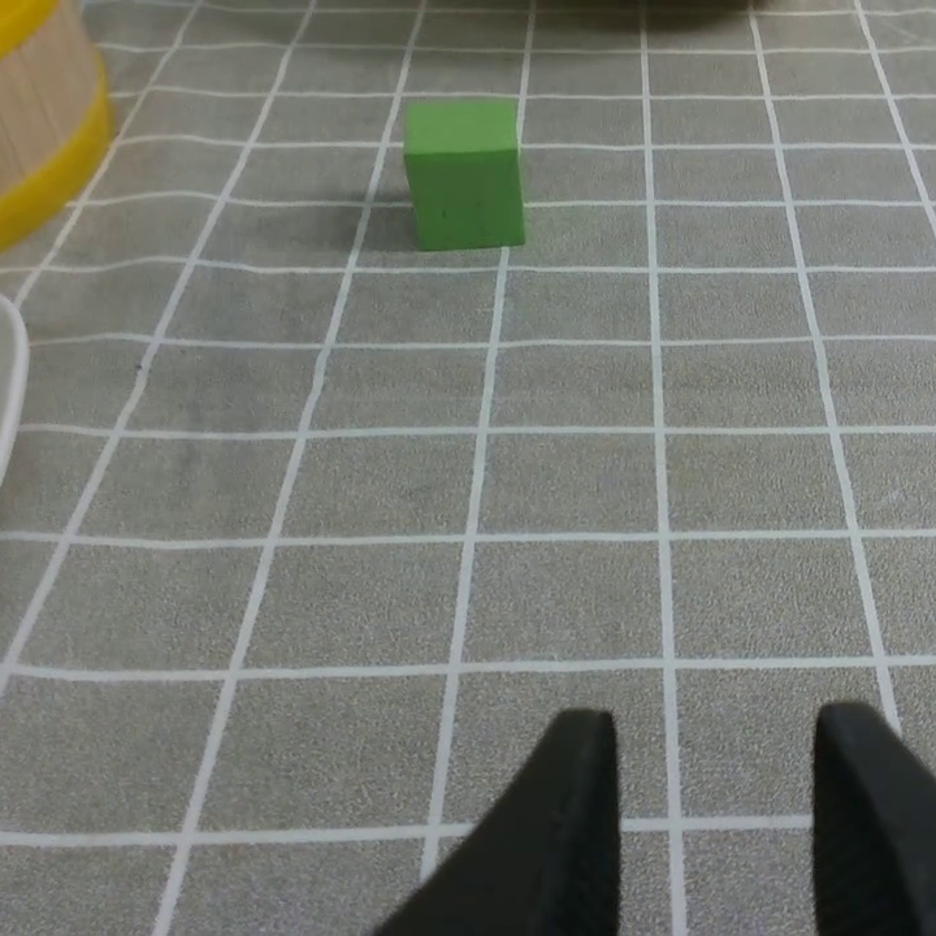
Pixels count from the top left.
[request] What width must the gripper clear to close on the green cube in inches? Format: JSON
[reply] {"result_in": 1.4}
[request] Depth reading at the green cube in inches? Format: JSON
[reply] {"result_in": 14.7}
